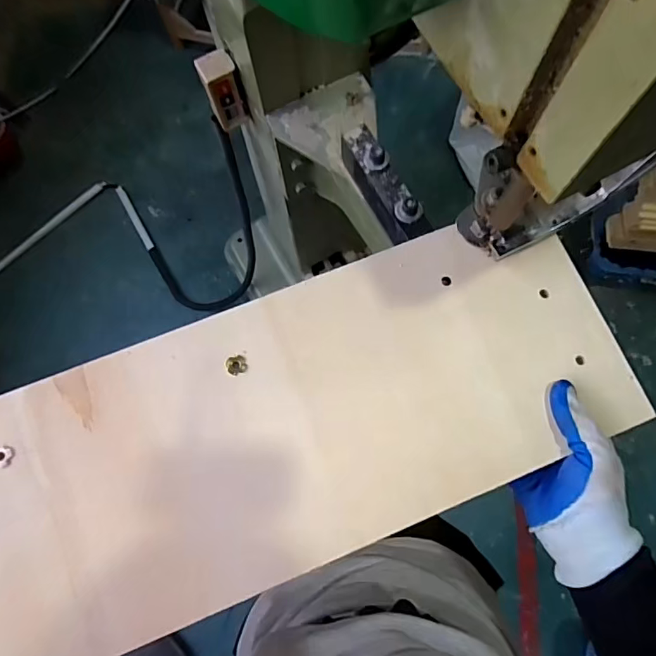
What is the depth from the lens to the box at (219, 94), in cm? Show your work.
Opposite edges: (208, 52), (238, 126)
Physical size parallel to the image plane ~ 12.3 cm
Apparent size = sqrt((238 - 208)**2 + (126 - 52)**2) = 80 px
Focal length ~ 470 px
Depth = focal length * physical size / apparent size = 470 * 12.3 / 80 = 72.3 cm
